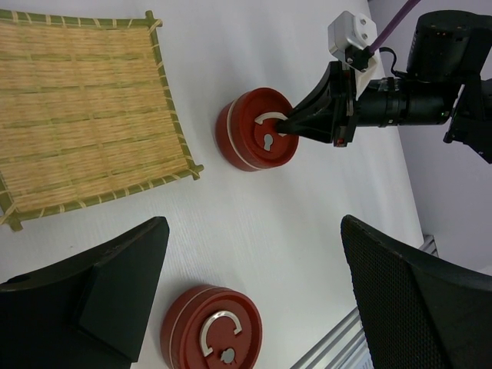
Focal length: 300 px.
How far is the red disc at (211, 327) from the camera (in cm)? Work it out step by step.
Physical size ≈ 12.2 cm
Endpoints: (162, 327), (260, 327)
Apparent size = 260 - 162 = 98 px
Distance = focal length · physical size / apparent size = 300 · 12.2 / 98 = 37.3 cm
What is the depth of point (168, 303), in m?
0.378
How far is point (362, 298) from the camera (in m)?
0.121
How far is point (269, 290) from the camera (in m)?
0.482
